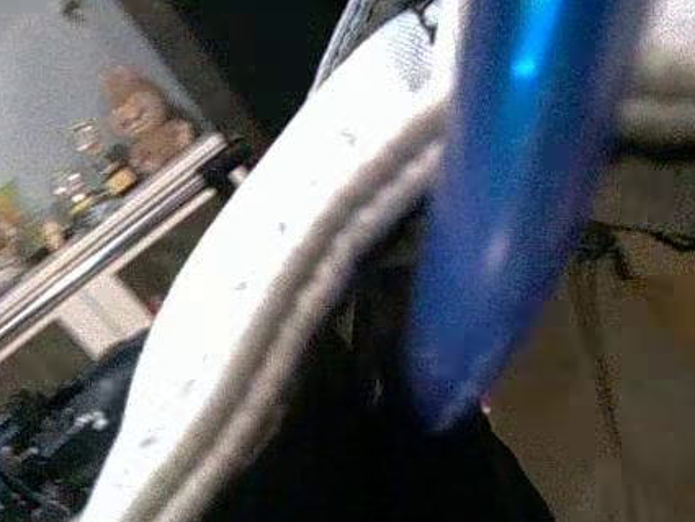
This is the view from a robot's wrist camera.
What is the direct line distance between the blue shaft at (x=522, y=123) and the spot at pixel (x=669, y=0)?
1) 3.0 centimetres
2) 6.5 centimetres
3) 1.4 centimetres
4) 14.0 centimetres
3)
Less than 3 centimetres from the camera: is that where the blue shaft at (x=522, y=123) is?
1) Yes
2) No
2)
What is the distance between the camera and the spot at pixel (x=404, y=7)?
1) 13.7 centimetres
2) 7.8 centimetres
2)
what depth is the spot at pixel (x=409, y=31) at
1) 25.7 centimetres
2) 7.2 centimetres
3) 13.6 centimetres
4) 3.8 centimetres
2)
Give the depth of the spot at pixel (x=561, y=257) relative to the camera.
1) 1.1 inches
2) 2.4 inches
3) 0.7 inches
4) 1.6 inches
2)
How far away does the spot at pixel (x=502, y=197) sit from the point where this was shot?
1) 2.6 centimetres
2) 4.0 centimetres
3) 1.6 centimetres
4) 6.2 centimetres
4)
